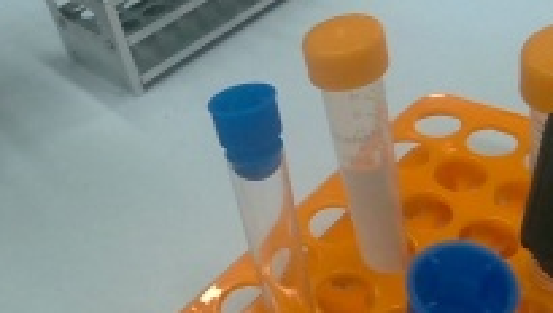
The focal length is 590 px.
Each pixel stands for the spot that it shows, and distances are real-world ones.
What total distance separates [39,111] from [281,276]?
29.6 cm

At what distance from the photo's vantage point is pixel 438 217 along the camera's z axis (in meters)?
0.215

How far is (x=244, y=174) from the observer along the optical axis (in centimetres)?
14.3

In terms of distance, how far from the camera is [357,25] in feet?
0.503

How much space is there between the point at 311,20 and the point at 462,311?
0.349 metres

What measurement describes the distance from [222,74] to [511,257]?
0.786ft

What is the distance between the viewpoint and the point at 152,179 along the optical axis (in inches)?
12.72

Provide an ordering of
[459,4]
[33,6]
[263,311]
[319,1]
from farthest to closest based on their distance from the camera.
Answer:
[33,6] → [319,1] → [459,4] → [263,311]

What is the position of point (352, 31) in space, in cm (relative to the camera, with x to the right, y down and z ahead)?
(1.9, -3.2, 15.2)

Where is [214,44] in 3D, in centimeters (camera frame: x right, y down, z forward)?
(-4.6, -8.2, 42.6)

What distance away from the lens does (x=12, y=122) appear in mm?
392

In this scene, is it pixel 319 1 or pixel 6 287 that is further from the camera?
pixel 319 1

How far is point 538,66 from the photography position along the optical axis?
0.432 feet

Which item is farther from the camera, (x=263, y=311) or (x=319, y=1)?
(x=319, y=1)

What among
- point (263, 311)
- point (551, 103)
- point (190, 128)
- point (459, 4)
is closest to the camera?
point (551, 103)

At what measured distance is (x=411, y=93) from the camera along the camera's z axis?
13.61 inches

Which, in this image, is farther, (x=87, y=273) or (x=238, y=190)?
(x=87, y=273)

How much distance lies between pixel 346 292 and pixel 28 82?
332mm

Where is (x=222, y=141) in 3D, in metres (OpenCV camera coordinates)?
(-0.013, -0.004, 0.138)

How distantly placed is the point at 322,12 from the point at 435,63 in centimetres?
10.7

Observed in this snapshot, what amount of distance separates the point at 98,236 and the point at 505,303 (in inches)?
9.43

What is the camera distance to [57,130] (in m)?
0.375

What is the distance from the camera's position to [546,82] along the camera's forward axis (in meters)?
0.130
